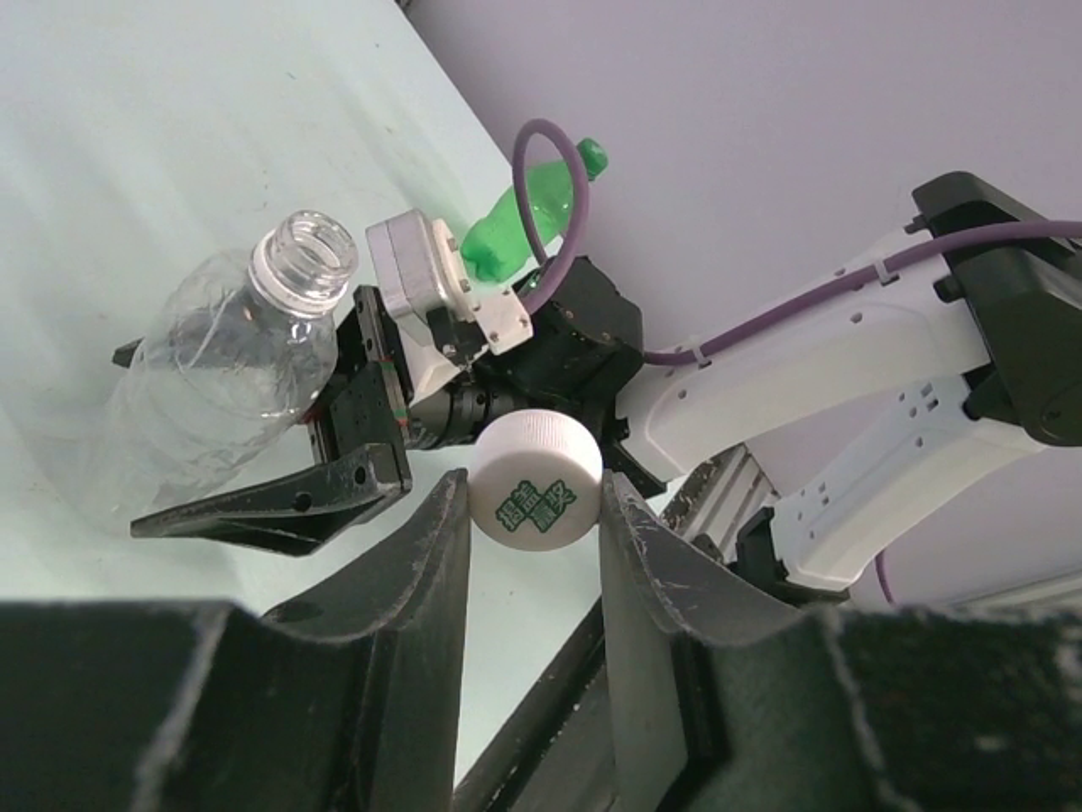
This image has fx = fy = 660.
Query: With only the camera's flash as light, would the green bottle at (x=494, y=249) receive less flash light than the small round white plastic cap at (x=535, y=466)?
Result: Yes.
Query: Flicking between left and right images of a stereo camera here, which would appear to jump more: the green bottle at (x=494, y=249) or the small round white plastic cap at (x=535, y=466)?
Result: The small round white plastic cap.
